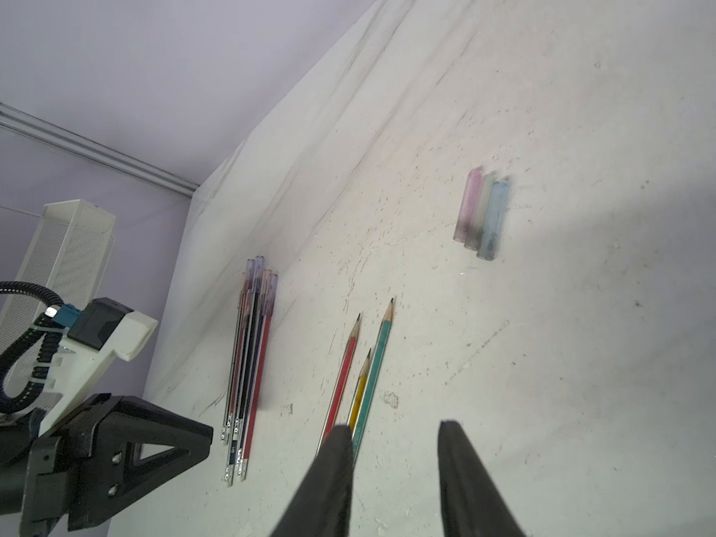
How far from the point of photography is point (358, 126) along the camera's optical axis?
0.356m

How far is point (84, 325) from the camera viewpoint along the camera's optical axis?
0.893 feet

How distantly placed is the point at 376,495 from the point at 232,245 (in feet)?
1.396

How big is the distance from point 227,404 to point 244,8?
19.23 inches

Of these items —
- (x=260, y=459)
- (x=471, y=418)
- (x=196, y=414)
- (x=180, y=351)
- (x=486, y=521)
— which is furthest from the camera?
(x=180, y=351)

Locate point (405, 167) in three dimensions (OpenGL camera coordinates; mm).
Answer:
(42, 82, -283)

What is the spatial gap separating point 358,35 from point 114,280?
27.35 inches

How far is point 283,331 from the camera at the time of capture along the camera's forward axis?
36.8 centimetres

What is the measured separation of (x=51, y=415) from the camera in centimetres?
25.4

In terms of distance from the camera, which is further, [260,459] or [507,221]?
[260,459]

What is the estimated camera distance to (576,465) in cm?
14.5

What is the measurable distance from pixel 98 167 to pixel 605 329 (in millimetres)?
966

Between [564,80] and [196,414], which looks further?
[196,414]

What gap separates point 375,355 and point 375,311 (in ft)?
0.108

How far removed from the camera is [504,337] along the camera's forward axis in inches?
7.22

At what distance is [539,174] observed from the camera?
188 millimetres

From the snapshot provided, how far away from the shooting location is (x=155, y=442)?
27.1cm

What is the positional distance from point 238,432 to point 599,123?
1.356ft

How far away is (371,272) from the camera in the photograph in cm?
28.3

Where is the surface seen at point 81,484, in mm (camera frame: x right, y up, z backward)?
(-182, -133, -248)

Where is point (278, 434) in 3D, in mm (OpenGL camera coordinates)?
(-72, -145, -328)

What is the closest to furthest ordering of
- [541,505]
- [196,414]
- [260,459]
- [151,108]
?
[541,505]
[260,459]
[196,414]
[151,108]

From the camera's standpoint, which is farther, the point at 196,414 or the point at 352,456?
the point at 196,414
